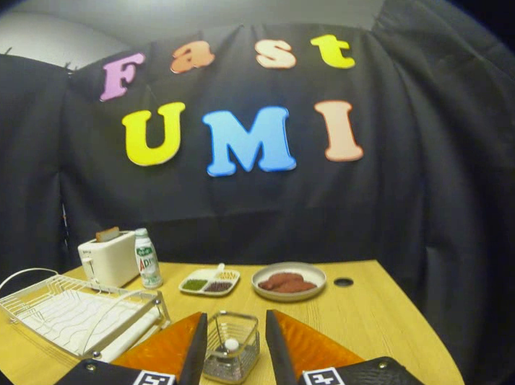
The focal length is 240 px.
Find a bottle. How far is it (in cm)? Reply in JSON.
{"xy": [146, 259], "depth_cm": 61.3}
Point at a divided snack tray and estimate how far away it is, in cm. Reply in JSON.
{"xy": [217, 277], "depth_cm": 66.2}
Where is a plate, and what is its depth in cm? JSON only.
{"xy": [313, 275], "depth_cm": 60.6}
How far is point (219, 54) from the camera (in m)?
0.777
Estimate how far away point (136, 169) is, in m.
0.895
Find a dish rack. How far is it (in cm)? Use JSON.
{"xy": [98, 311], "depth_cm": 45.3}
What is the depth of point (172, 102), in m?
0.836
